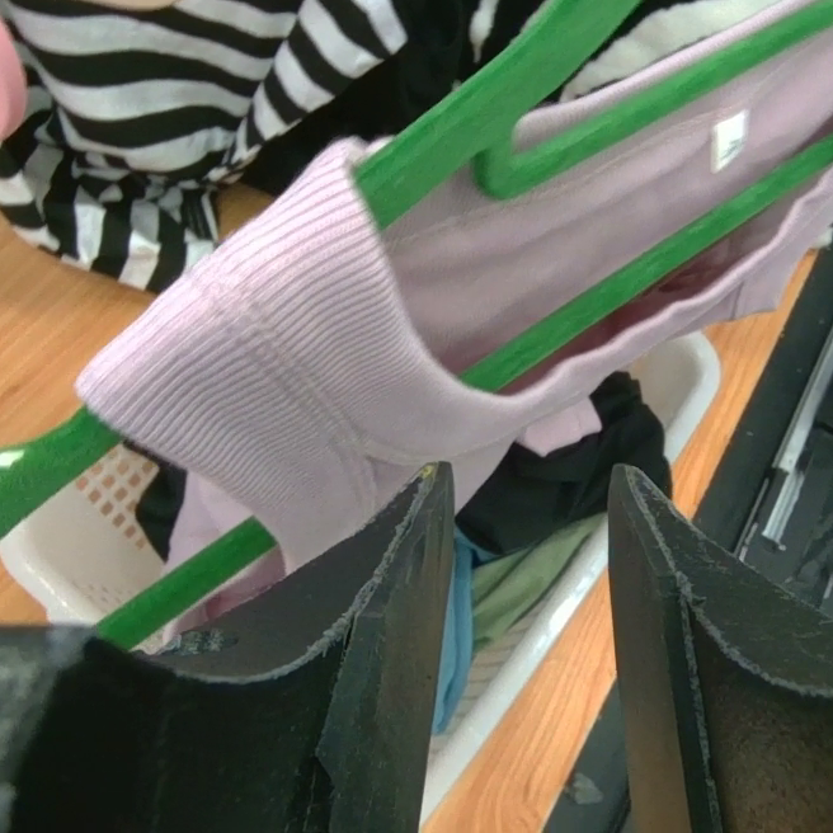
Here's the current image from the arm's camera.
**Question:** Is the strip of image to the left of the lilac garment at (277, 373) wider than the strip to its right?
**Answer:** no

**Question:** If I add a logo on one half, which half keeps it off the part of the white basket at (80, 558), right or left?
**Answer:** right

